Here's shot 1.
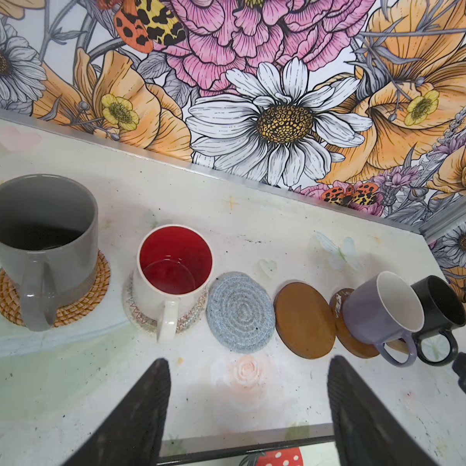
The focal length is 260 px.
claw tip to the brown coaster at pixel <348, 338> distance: 38.5 cm
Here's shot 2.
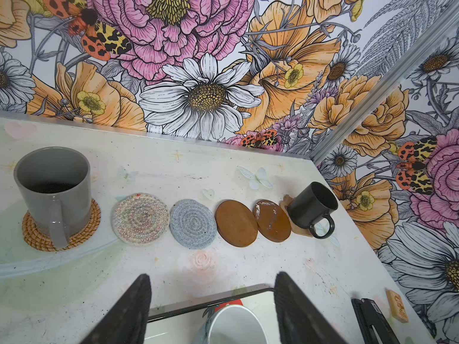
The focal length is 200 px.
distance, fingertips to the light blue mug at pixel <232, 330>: 25.9 cm
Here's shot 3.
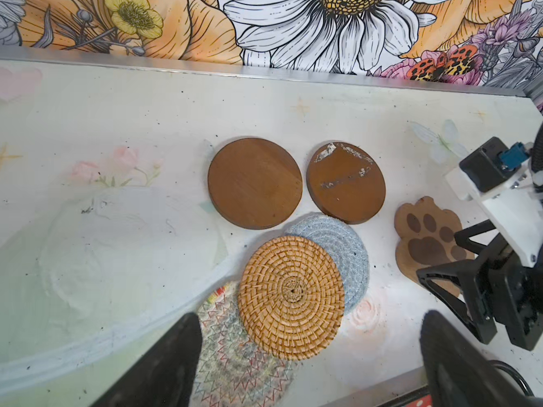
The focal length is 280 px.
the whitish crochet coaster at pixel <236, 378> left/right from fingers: 6.4 cm left
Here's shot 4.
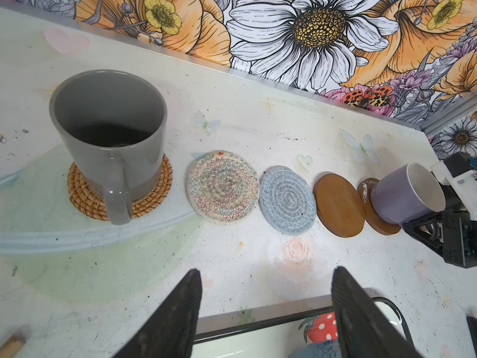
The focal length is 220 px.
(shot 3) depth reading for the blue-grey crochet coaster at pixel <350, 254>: 32.0 cm
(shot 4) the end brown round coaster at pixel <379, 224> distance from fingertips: 39.0 cm
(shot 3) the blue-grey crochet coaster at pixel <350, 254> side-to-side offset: 4.7 cm right
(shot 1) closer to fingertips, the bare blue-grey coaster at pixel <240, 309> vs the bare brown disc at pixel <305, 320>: the bare blue-grey coaster
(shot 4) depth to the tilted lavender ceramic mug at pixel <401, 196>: 36.9 cm
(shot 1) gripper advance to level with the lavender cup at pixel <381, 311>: 21.7 cm
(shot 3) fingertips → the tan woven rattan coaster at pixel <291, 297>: 18.9 cm
